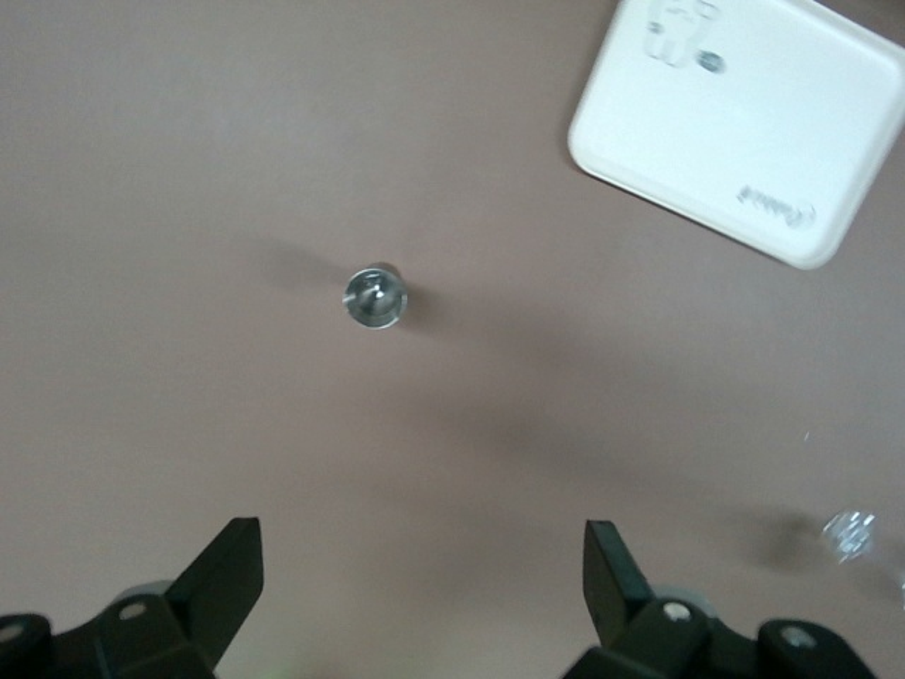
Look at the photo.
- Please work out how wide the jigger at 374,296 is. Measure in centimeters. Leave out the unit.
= 4.9
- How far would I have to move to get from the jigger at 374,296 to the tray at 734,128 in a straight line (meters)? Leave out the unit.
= 0.396
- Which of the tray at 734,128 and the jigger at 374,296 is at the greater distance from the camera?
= tray
